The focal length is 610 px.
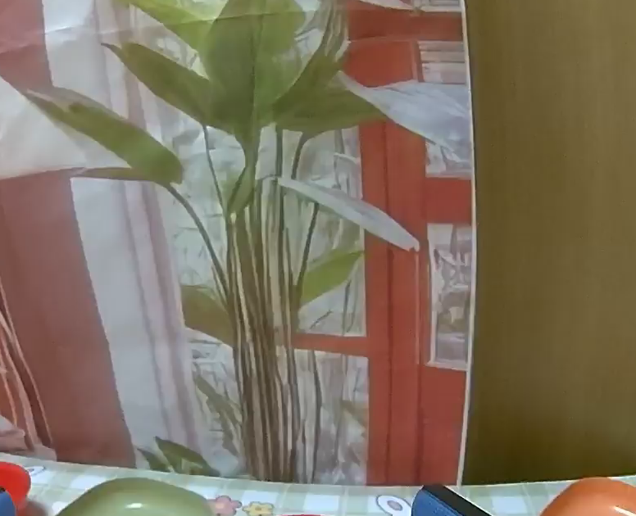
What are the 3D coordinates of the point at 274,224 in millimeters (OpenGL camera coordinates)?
(-41, 32, -579)

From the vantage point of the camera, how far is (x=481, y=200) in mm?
608

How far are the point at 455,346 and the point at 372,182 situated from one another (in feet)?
0.602

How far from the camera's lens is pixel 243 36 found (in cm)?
52.7

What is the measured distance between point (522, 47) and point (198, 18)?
1.013 ft

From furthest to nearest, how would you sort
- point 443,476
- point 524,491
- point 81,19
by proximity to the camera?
1. point 443,476
2. point 524,491
3. point 81,19

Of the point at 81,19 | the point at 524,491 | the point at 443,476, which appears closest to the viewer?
the point at 81,19

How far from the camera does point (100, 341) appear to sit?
2.075 feet

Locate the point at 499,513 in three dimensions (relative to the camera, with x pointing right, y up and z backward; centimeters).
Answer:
(18.9, -24.5, -55.4)

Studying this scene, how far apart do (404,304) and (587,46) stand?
0.325 meters

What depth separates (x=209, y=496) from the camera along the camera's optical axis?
0.597 metres

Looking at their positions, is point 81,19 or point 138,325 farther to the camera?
point 138,325

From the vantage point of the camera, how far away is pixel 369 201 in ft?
1.879

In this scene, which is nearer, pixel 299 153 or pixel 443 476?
pixel 299 153

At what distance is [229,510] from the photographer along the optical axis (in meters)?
0.572

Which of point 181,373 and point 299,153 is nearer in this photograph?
point 299,153

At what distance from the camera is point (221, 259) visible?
59.4 cm

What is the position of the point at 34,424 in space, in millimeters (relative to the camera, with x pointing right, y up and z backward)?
(-349, -202, -679)

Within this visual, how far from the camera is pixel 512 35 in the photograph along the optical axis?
55.7cm

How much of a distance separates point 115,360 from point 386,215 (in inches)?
13.01

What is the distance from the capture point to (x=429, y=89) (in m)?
0.540

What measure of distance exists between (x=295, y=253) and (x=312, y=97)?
0.491 feet

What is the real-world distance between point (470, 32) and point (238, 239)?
11.71 inches
